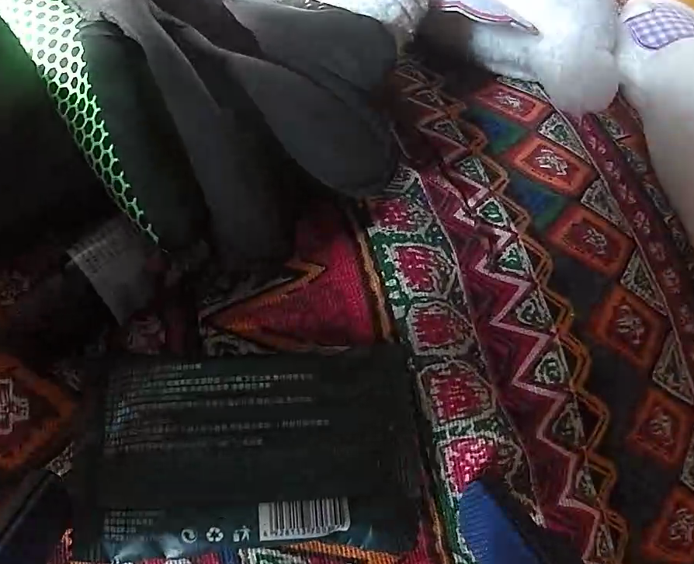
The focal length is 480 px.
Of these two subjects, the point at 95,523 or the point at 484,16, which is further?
the point at 484,16

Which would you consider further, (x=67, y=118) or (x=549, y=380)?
(x=549, y=380)

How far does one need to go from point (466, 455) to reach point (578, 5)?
17.4cm

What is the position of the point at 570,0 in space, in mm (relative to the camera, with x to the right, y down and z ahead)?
(94, -113, 152)

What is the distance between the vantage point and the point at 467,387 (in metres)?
0.12

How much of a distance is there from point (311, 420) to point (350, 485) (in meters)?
0.02

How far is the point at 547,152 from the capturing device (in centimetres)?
19.2

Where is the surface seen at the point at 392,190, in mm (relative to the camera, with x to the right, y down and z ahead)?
(15, -30, 154)

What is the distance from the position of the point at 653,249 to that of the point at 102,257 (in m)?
0.21

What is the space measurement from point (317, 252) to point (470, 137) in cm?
8.8

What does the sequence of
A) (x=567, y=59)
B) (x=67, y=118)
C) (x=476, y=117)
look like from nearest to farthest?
(x=67, y=118) → (x=567, y=59) → (x=476, y=117)

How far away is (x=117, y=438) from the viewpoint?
9.7cm

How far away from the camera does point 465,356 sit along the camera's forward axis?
0.13 metres

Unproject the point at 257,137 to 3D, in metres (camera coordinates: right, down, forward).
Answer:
(-0.019, -0.032, 0.101)

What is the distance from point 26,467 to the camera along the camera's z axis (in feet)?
0.29

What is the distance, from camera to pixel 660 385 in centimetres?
14.9

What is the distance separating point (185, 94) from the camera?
0.09 m

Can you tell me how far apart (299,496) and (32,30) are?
0.13 m

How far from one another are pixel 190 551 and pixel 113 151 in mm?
88

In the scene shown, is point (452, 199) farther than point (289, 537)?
Yes

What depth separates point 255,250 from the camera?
10.3 cm

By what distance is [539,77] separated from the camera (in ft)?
0.55

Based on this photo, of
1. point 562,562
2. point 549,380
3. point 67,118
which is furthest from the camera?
point 549,380
